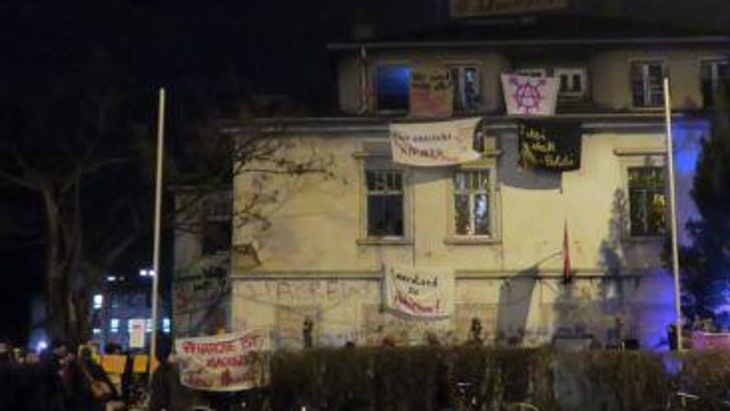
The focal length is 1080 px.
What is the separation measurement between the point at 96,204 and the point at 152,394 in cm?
1770

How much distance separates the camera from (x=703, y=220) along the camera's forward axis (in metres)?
27.4

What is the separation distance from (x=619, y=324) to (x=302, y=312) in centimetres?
856

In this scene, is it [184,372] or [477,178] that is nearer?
[184,372]

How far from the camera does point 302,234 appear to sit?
98.5 ft

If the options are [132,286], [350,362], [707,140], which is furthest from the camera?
[132,286]

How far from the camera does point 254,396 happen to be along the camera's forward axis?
18.3m

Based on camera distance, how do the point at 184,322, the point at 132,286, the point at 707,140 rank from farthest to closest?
the point at 132,286, the point at 184,322, the point at 707,140

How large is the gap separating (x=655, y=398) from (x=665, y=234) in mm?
12138

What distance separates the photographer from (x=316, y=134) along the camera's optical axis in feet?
99.2

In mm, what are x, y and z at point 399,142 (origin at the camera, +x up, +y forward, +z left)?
(1712, 29361, -947)

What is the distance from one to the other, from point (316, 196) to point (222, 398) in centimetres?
1235

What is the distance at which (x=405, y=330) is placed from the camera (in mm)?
29012

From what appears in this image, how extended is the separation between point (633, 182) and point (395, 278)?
23.7ft

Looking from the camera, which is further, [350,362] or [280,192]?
[280,192]

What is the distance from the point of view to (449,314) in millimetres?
28936

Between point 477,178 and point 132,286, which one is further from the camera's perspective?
point 132,286

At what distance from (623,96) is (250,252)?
1187cm

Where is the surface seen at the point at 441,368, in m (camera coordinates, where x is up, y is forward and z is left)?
(-2.72, 18.07, -1.28)

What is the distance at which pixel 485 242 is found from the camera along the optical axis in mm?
29753

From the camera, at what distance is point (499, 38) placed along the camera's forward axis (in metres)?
32.3

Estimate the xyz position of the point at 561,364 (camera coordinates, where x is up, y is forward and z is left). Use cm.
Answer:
(-266, 1820, -329)

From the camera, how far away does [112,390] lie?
58.8ft
